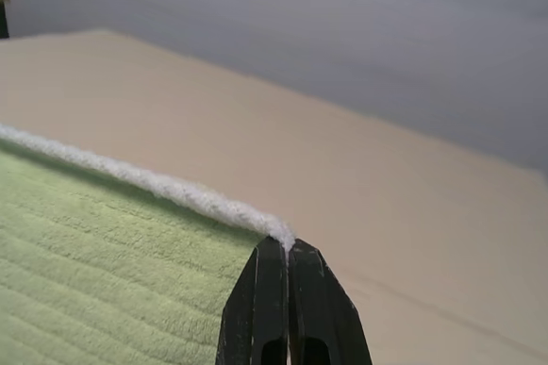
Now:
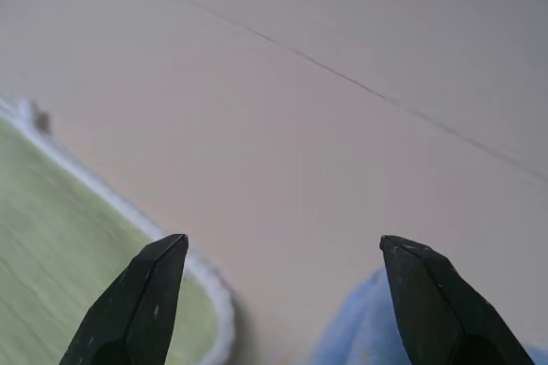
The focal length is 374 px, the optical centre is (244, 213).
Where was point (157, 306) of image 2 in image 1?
on the gripper
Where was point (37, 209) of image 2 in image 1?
out of view
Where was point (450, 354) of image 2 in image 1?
on the gripper
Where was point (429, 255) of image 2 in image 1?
on the gripper
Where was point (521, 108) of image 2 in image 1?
[392, 264]
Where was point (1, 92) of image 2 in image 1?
out of view
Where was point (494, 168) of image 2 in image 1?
[385, 332]
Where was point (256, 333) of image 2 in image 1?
out of view
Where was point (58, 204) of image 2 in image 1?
out of view
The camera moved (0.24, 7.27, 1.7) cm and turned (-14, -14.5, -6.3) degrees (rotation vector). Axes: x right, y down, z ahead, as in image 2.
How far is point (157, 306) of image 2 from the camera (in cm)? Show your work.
Same point in image 1: it moves with the camera, so can't triangulate
Depth by eye: about 9.2 cm
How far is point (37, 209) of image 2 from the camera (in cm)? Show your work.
Same point in image 1: out of view, so can't triangulate
Depth by eye: about 21.5 cm
